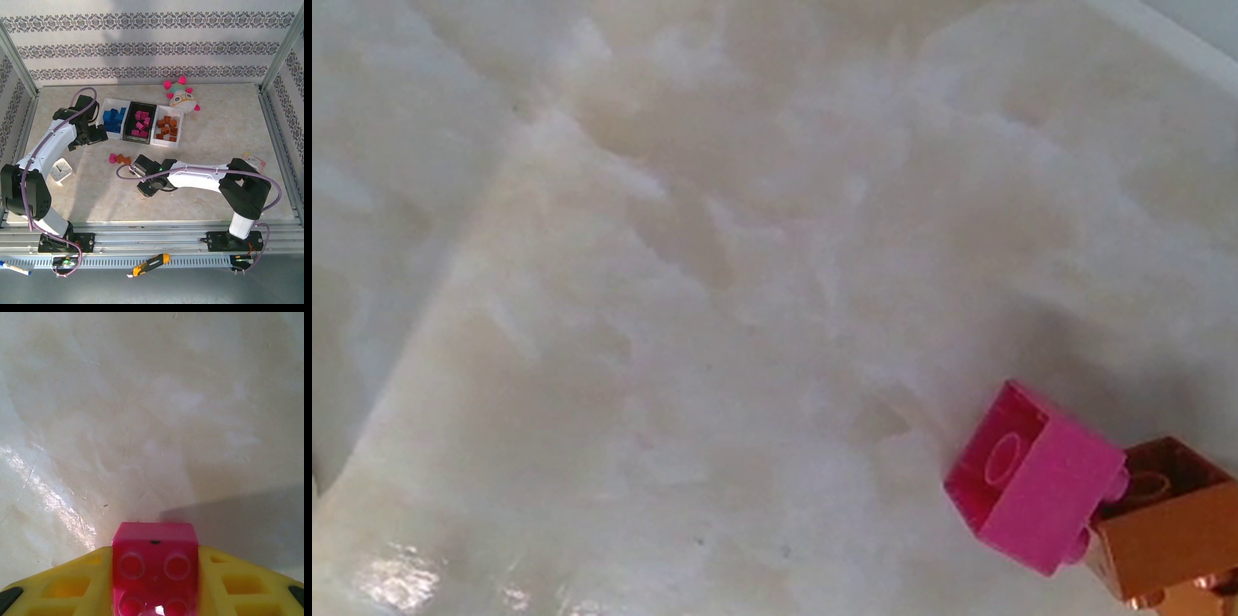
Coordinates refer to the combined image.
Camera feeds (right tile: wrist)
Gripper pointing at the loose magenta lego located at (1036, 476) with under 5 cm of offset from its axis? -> No
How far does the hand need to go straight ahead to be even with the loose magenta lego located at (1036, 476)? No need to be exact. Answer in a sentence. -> Looking down the gripper's axis, the fingertips are behind the loose magenta lego located at (1036, 476) by 9 cm.
